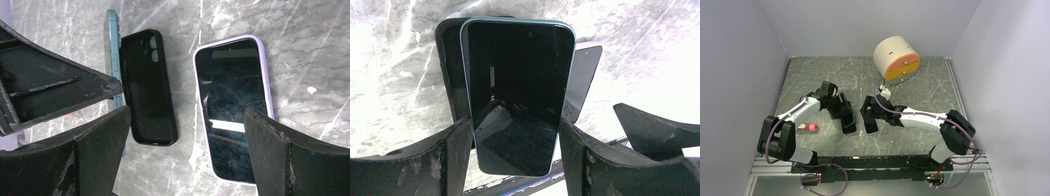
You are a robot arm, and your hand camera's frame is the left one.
the purple phone near (234,110) horizontal side vs hand: right
lateral correction for the black case near (149,86): left
the black case near (149,86) camera range (cm): 27
the purple phone near (234,110) depth from viewpoint (cm): 21
